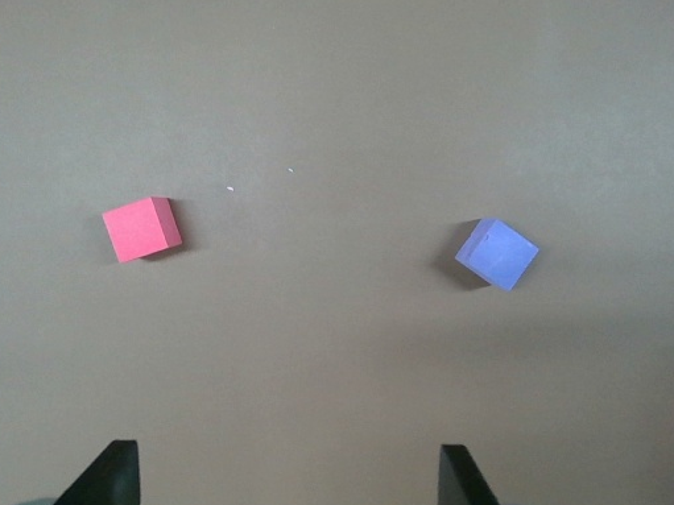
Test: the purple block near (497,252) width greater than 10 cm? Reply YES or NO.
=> NO.
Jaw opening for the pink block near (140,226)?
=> 7.4 cm.
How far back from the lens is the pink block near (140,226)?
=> 57.7 cm.
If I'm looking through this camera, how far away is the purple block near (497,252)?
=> 56.9 cm.
